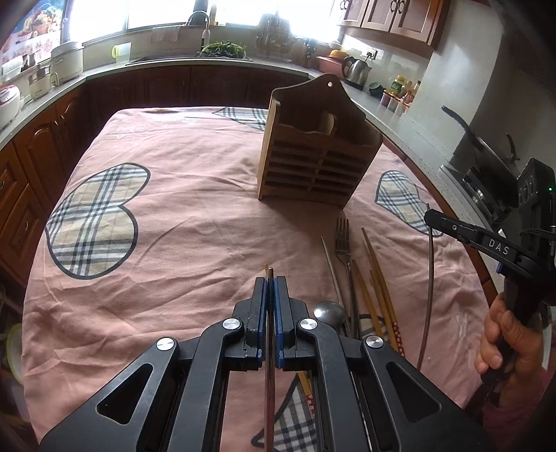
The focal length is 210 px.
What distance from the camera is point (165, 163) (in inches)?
12.21

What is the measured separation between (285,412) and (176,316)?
0.442 feet

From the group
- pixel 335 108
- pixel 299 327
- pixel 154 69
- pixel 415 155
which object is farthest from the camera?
pixel 154 69

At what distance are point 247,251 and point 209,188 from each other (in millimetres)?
113

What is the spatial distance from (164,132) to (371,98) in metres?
1.180

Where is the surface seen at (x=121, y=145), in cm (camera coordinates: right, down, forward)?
(-28.4, -16.2, 32.5)

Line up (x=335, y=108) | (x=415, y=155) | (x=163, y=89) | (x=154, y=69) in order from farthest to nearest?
(x=163, y=89) → (x=154, y=69) → (x=415, y=155) → (x=335, y=108)

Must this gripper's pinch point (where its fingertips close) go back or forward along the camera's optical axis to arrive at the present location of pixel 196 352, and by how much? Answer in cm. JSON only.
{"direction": "back", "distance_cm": 7.3}

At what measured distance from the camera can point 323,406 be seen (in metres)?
0.039

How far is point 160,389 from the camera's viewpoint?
0.134 feet

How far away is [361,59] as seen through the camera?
1219 millimetres

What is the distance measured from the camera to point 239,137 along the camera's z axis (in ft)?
1.311

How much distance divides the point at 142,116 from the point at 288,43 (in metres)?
1.398

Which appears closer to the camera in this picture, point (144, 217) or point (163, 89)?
point (144, 217)

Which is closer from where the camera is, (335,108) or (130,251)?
(130,251)

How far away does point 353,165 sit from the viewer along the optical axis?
0.869 feet

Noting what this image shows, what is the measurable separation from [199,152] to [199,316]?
0.275 metres

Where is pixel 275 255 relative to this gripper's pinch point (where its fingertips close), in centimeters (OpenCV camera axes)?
(0.9, -0.3, 11.5)

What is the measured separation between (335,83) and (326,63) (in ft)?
5.050

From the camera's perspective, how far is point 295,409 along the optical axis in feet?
0.464

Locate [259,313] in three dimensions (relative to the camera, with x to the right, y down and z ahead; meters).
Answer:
(-0.003, 0.034, 0.082)

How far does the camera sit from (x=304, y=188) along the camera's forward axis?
0.294 meters

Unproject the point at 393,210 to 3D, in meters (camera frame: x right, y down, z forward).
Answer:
(0.239, -0.033, 0.358)

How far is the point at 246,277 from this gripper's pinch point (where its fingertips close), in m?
0.092

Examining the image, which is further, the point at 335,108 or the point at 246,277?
the point at 335,108

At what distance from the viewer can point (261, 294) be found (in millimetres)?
97

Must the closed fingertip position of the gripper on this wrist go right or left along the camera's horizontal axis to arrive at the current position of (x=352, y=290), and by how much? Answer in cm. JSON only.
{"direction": "right", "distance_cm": 10.0}
